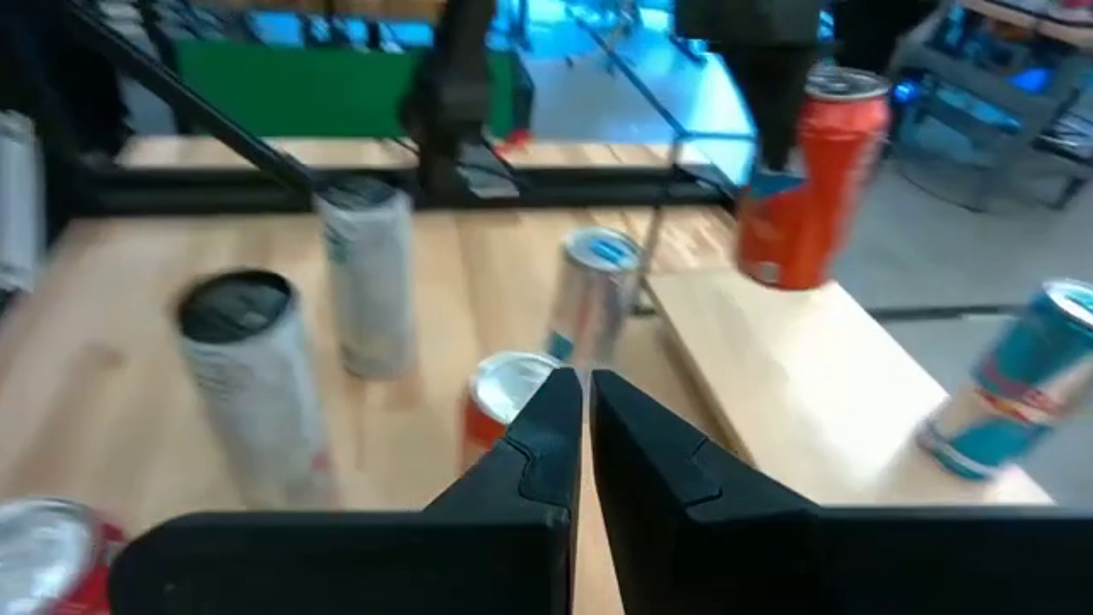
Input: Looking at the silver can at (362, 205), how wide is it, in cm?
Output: 5.6 cm
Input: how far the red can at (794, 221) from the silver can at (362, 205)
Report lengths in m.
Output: 0.263 m
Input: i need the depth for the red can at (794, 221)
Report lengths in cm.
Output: 32.3 cm
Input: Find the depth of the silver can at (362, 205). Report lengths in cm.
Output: 35.2 cm
